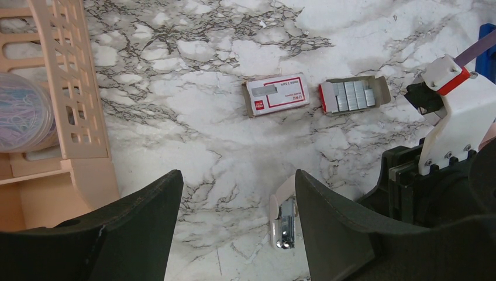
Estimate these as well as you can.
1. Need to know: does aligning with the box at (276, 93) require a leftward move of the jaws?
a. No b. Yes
a
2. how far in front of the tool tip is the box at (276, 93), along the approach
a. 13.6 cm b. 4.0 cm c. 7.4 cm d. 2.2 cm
a
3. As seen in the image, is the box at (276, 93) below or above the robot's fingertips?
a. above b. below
a
